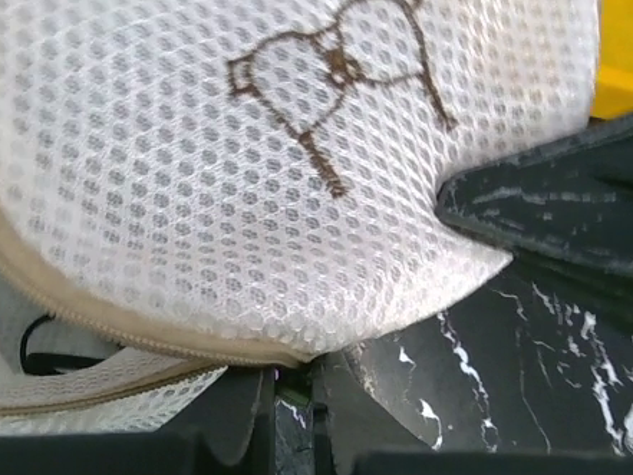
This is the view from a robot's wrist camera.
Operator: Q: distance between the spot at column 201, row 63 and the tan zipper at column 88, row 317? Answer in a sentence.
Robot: The distance from the spot at column 201, row 63 to the tan zipper at column 88, row 317 is 5.7 centimeters.
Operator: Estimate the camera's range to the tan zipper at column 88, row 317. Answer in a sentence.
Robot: The tan zipper at column 88, row 317 appears at a camera distance of 10.6 centimeters.
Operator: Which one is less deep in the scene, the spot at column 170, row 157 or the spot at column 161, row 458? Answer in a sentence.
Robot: Comparing how far the spot at column 170, row 157 and the spot at column 161, row 458 are from the camera, the nearer is the spot at column 161, row 458.
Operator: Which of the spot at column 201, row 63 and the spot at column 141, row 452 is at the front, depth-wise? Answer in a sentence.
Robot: Of the spot at column 201, row 63 and the spot at column 141, row 452, the shallower in depth is the spot at column 141, row 452.
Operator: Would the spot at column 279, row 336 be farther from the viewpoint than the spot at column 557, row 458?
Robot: Yes.
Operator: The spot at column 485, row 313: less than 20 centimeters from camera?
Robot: No.
